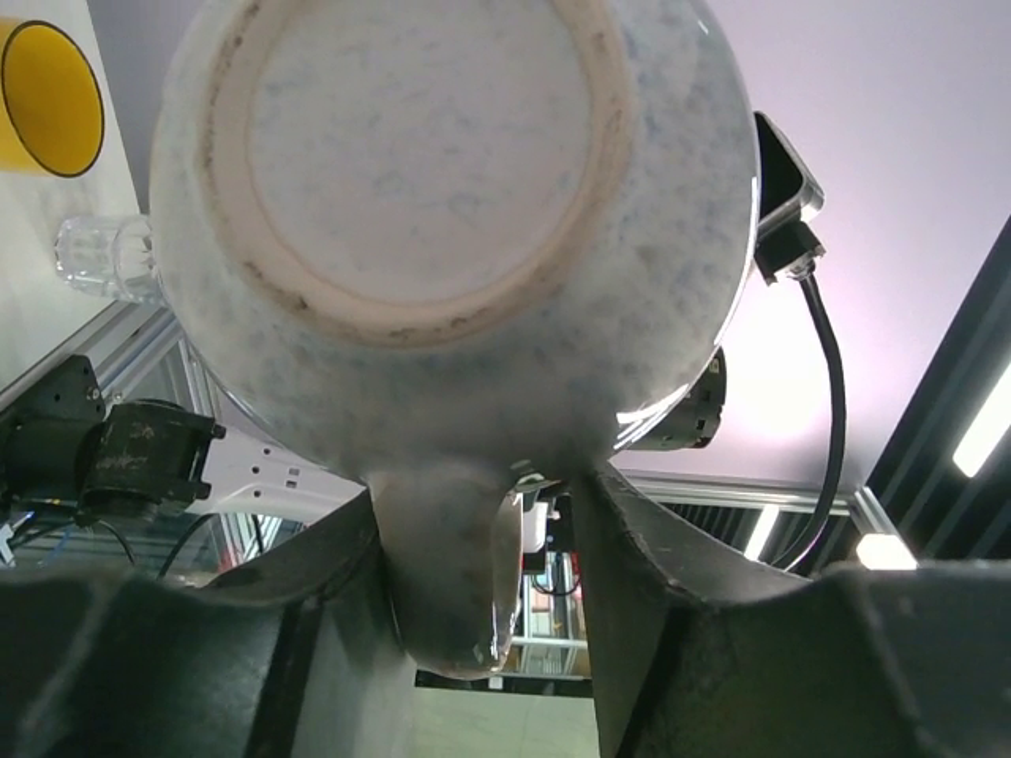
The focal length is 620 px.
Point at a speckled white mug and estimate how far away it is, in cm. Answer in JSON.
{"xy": [454, 225], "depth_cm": 6.7}
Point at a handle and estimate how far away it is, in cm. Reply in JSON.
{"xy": [447, 517], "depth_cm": 8.1}
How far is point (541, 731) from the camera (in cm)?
391.7
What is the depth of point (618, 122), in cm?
6.7
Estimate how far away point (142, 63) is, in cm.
58.8
